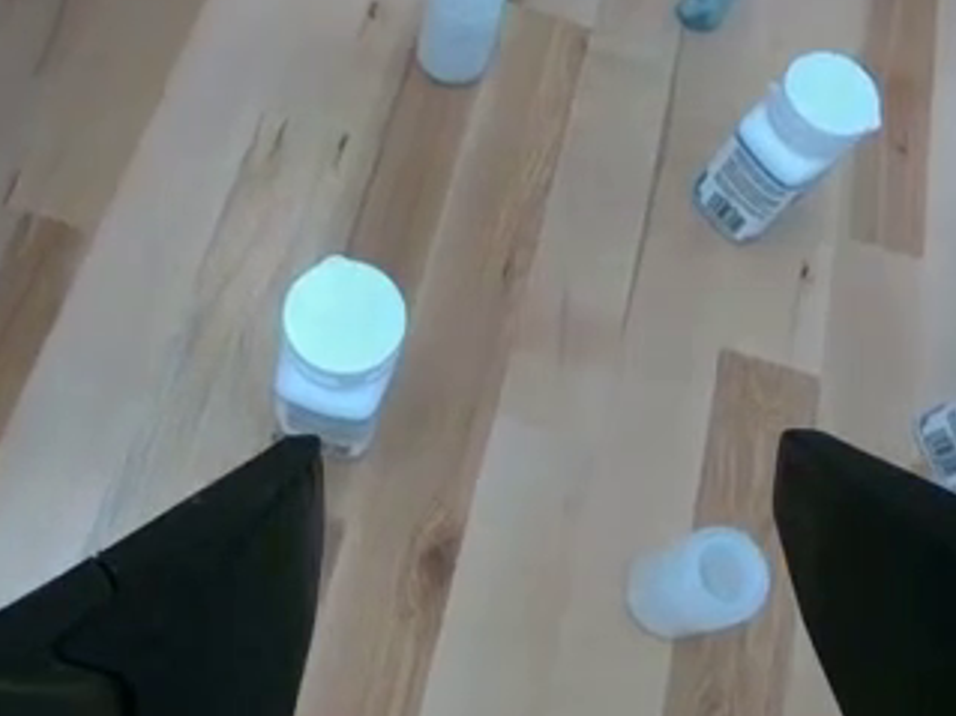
Measured horizontally, which is nearer the right border of the photo: the labelled bottle at (343, 316) or the white bottle at (816, 115)?
The white bottle
Which edge of the photo, right or left, is the white bottle at (816, 115) farther from?
Left
